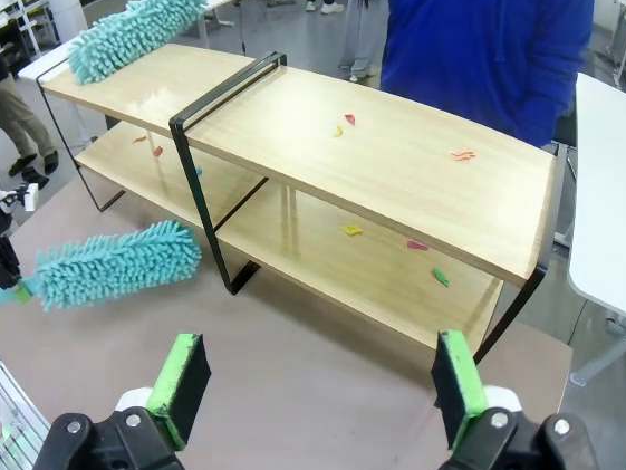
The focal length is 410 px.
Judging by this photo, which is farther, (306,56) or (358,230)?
(306,56)

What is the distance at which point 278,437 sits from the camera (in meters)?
0.579

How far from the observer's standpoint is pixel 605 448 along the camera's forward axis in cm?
108.7

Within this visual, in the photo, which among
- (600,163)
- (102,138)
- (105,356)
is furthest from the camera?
(600,163)

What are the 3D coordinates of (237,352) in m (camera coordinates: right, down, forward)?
(-0.133, 0.207, 0.686)

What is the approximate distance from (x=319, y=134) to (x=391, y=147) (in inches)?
3.28

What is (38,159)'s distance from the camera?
2.344 m

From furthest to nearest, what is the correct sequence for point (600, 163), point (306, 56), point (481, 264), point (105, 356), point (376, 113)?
point (306, 56), point (600, 163), point (105, 356), point (376, 113), point (481, 264)

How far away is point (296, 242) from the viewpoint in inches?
23.87

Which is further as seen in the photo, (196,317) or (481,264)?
(196,317)

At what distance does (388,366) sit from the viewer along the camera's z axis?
0.656 metres

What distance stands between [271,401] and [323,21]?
12.182ft

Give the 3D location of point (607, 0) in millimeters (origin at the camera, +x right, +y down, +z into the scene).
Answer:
(3233, -2555, 3029)

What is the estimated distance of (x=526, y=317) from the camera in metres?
1.506

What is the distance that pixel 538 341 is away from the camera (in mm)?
645

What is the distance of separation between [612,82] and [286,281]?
3.929m

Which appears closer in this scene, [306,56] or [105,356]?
[105,356]

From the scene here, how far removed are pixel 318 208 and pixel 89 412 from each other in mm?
545

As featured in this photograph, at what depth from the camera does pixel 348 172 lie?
0.407 metres

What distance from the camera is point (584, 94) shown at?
1.355 m

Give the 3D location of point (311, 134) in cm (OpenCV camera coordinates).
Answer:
(-0.1, -11.5, 45.5)

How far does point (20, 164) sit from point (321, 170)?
111.52 inches

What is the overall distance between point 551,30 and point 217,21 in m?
3.792
